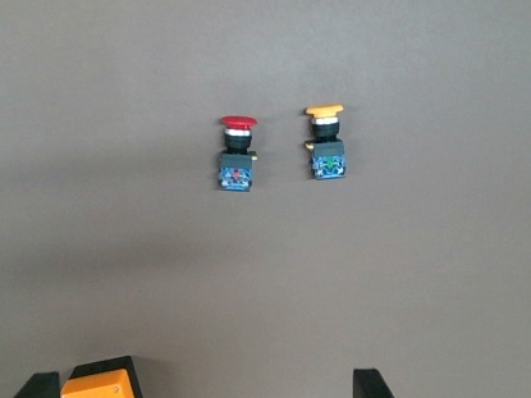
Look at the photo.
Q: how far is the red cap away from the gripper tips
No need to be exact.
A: 373 mm
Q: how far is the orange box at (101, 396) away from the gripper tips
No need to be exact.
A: 423 mm
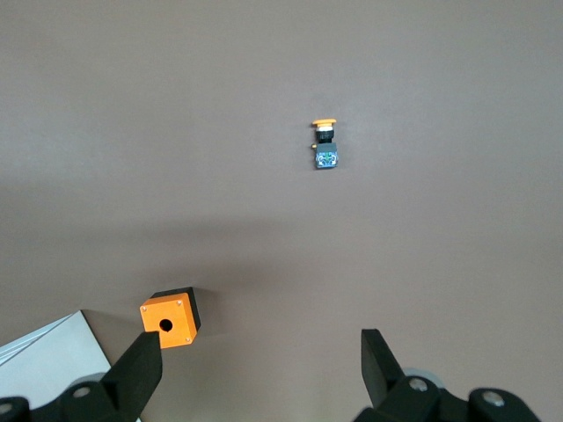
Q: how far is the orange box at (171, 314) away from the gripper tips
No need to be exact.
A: 432 mm
